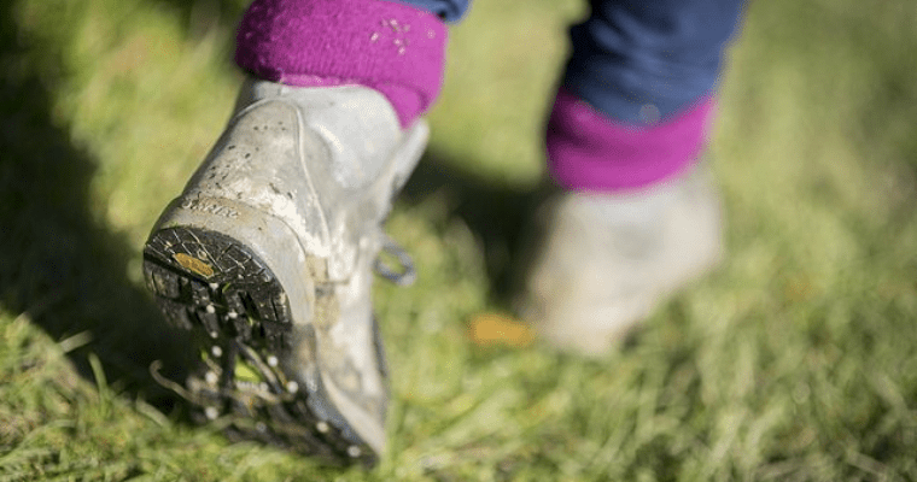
farther from lens, the white hiking boot located at (288, 265) or the pink sock cuff located at (620, 146)	the pink sock cuff
depth of the boot sole located at (245, 346)	73 centimetres
more distant: the spot at (194, 200) or the spot at (547, 342)	the spot at (547, 342)
the spot at (448, 233)/the spot at (288, 48) closer to camera	the spot at (288, 48)
straight-line distance the spot at (194, 200) to the spot at (448, 233)	39 centimetres
the white hiking boot located at (288, 265) ↔ the boot sole located at (245, 346) distance	7 centimetres
